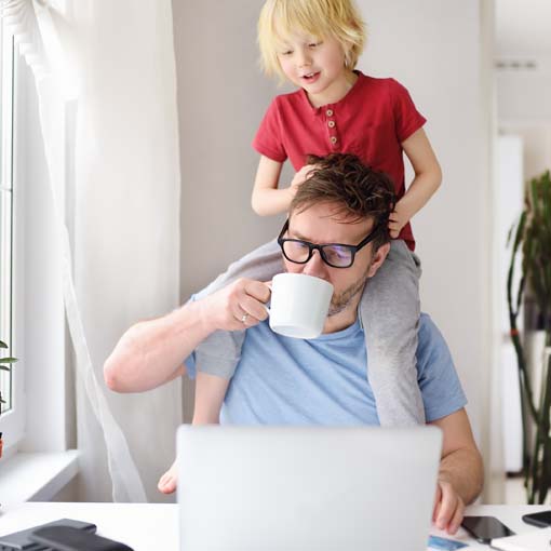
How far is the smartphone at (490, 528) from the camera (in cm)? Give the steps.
Opposite edges: (464, 530), (511, 530)
True size across the line of sight ≈ 7.7 cm
Size in the image = 511 - 464 = 47 px
Focal length ≈ 780 px
Depth = focal length × true size / size in the image = 780 × 7.7 / 47 = 127.8 cm
